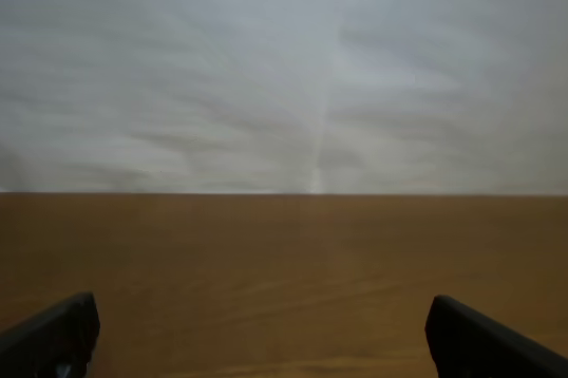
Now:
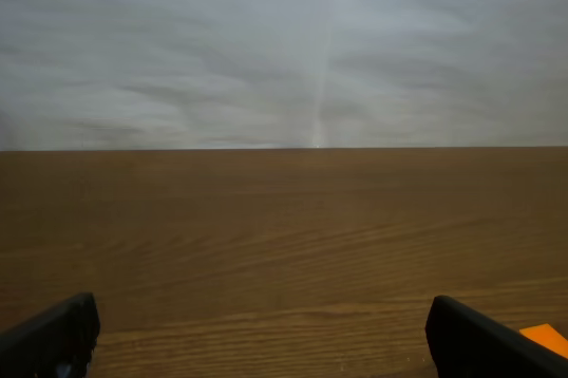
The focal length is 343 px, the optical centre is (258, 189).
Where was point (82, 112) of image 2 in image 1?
[92, 157]
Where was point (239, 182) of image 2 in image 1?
[239, 228]
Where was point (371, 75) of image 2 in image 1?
[366, 127]
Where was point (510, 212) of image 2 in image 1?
[502, 264]
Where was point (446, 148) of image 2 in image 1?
[440, 195]
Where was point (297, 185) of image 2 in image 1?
[295, 232]
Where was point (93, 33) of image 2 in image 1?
[107, 86]
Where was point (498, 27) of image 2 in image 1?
[485, 86]
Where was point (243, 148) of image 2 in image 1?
[243, 193]
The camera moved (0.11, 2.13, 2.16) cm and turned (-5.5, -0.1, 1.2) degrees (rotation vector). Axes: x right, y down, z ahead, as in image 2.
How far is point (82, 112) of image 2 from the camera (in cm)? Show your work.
Match in image 1: (92, 157)
Lens distortion: small
With the camera's turn undone = (92, 157) rotated by (5.5, 0.1, -1.2) degrees = (90, 127)
Shift in y = 127 - 112 = 15 px
Pixels from centre = 127 - 189 = -62 px
Depth = (focal length * move down - pixels from centre * move ahead) / shift = (343 * 2.13 - (-62) * 2.16) / 15 = (730.59 - (-133.92)) / 15 = 864.51 / 15 = 57.6 cm
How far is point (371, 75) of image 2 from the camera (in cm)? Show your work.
Match in image 1: (366, 127)
Lens distortion: small
With the camera's turn undone = (366, 127) rotated by (5.5, 0.1, -1.2) degrees = (367, 90)
Shift in y = 90 - 75 = 15 px
Pixels from centre = 90 - 189 = -99 px
Depth = (focal length * move down - pixels from centre * move ahead) / shift = (343 * 2.13 - (-99) * 2.16) / 15 = (730.59 - (-213.84)) / 15 = 944.43 / 15 = 63.0 cm
